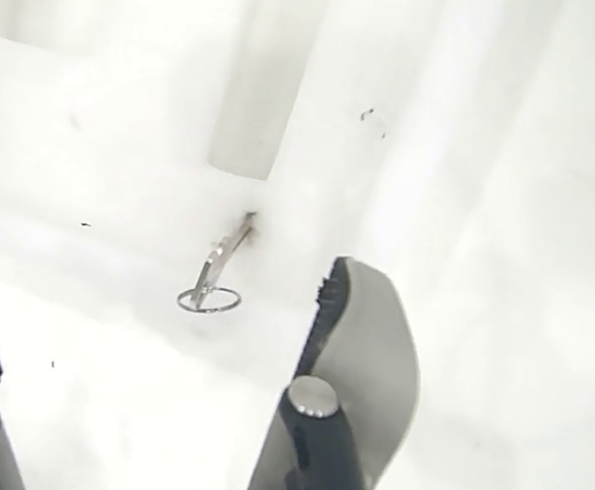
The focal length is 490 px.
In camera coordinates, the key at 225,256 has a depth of 16.6 centimeters.
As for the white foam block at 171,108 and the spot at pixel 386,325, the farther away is the white foam block at 171,108.
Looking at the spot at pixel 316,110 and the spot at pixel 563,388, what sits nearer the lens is the spot at pixel 316,110.
